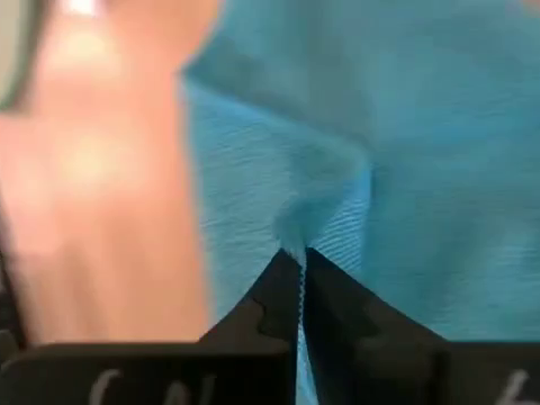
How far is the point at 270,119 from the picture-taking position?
14.6 centimetres

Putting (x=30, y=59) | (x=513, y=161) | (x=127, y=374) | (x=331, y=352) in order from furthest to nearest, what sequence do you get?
1. (x=30, y=59)
2. (x=513, y=161)
3. (x=331, y=352)
4. (x=127, y=374)

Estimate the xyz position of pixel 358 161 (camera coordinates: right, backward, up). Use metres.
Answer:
(0.031, -0.129, 0.014)

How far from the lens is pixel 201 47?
0.162 m

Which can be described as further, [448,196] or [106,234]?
[106,234]

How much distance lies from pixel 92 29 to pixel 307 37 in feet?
0.450

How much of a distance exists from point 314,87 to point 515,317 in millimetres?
101

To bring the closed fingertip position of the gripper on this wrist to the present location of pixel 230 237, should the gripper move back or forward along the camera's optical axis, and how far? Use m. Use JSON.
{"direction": "forward", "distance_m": 0.052}

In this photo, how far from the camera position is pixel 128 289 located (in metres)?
0.204

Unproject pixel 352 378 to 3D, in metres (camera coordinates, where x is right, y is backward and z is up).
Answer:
(0.014, -0.062, -0.030)

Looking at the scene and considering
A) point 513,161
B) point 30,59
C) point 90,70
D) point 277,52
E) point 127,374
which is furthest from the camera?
point 30,59

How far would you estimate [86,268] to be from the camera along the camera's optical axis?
22.5cm

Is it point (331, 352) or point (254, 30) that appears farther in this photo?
point (254, 30)

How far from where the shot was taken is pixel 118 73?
0.196m

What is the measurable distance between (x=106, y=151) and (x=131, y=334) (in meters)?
0.105

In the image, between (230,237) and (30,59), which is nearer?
(230,237)

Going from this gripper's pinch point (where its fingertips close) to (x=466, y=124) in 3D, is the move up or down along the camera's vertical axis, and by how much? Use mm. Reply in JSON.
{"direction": "up", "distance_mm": 43}

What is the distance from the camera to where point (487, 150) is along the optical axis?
109mm

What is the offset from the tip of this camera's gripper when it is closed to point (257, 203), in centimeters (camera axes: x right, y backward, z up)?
(-1.6, -4.3, 1.8)

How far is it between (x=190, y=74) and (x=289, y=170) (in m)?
0.066

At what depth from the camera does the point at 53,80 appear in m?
0.230

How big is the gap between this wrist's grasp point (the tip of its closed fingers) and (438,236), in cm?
4.6

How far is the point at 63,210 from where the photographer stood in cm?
23.4

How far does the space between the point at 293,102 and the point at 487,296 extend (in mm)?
94

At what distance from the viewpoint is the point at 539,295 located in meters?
0.105

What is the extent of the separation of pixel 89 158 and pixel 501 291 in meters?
0.212

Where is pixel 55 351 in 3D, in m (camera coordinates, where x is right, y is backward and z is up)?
(-0.020, -0.033, -0.014)
